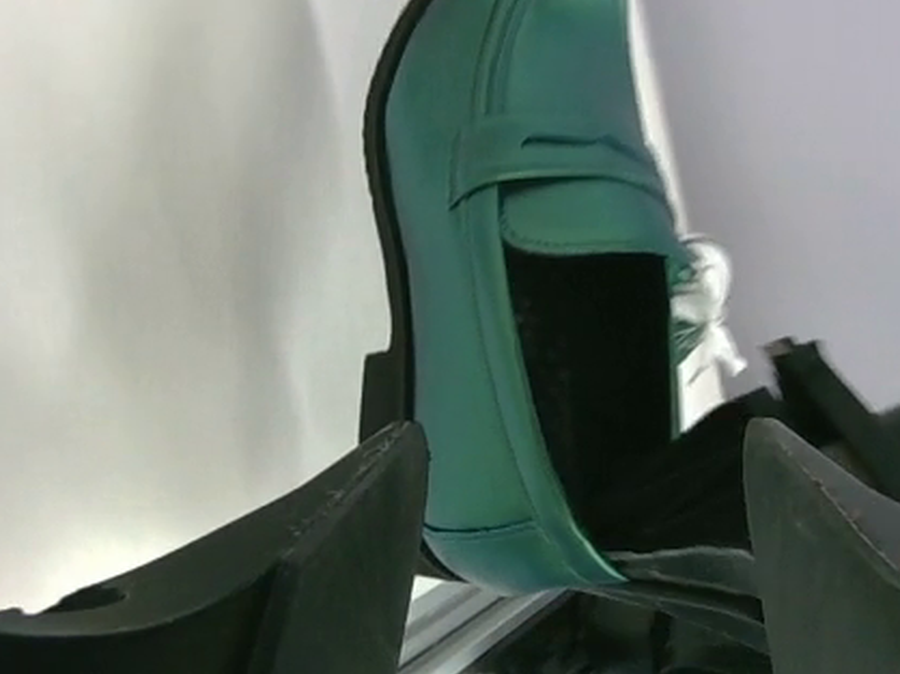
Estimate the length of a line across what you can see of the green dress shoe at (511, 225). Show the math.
Actual size ≈ 10.3 cm
Endpoints: (379, 224), (674, 227)
Size in pixels = √((674 − 379)² + (227 − 224)²) = 295 px
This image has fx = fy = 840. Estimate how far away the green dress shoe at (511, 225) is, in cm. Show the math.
Depth = focal length × actual size ÷ size in pixels = 840 × 10.3 ÷ 295 = 29.3 cm
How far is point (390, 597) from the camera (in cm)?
12.4
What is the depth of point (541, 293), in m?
0.28
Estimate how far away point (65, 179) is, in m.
0.33
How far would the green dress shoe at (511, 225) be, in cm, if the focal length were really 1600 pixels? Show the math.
Depth = focal length × actual size ÷ size in pixels = 1600 × 10.3 ÷ 295 = 55.9 cm
